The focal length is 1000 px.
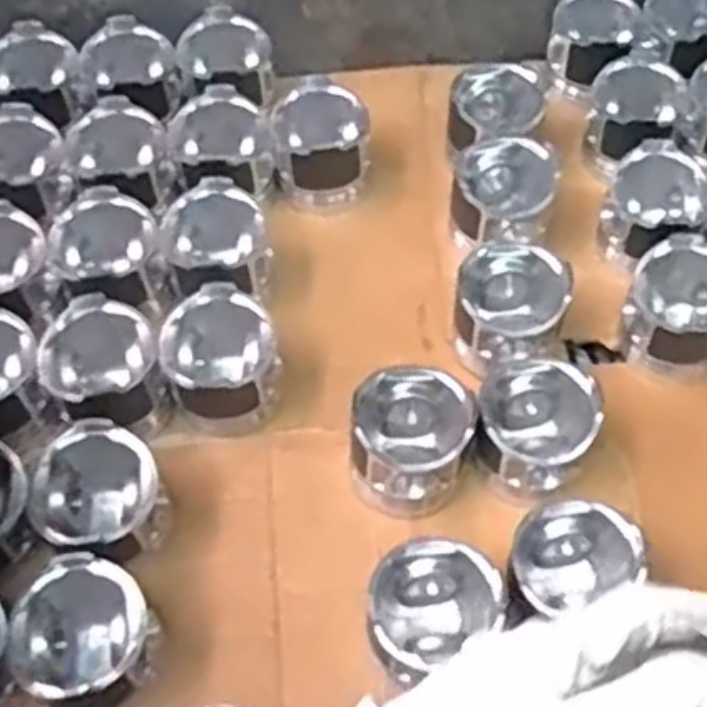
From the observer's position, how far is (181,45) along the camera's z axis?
0.892 metres

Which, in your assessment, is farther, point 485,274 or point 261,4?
point 261,4

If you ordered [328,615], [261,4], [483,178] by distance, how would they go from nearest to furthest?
[328,615], [483,178], [261,4]

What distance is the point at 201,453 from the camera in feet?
2.452

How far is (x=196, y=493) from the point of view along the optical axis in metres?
0.737

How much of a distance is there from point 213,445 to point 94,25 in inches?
16.23

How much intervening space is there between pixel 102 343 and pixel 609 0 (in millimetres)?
532

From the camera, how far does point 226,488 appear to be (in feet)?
2.428

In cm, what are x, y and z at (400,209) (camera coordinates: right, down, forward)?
(4.1, -12.4, 85.6)

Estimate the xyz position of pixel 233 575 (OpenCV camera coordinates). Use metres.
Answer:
(-0.085, 0.158, 0.731)

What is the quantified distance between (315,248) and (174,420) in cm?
18.0

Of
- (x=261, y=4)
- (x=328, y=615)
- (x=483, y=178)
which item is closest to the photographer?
(x=328, y=615)

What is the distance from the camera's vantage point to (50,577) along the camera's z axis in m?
0.640

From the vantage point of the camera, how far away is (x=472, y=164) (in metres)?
0.800

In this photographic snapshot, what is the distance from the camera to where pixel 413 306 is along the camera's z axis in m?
0.824

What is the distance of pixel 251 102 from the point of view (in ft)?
2.832

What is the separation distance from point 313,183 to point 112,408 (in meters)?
0.252

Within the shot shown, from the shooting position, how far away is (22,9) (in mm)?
890

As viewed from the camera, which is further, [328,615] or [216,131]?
[216,131]

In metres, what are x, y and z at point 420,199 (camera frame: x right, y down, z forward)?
(0.058, -0.133, 0.857)

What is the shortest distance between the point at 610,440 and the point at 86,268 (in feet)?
1.411

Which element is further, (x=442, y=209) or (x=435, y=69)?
(x=435, y=69)
